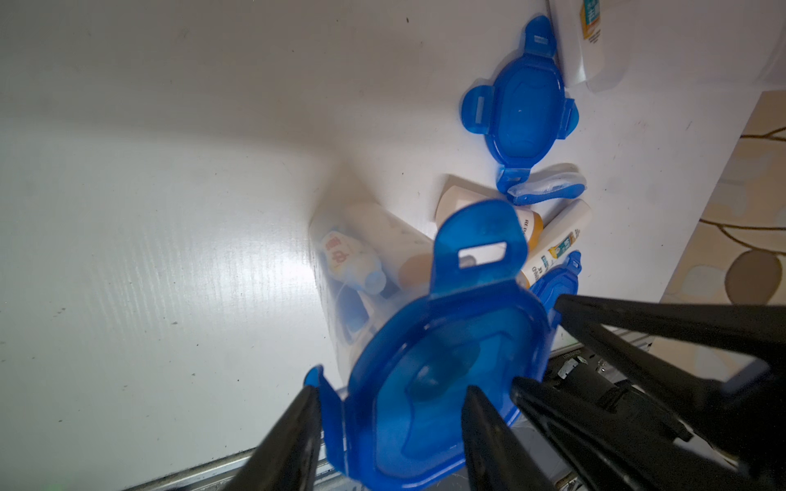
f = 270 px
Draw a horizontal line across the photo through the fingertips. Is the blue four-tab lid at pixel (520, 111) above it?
Yes.
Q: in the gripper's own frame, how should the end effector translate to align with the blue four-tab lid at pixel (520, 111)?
Needs 0.107 m to the right and 0.078 m up to point at the blue four-tab lid at pixel (520, 111).
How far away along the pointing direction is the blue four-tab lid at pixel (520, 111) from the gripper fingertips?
About 0.189 m, forward only.
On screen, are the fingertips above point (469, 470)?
Yes.
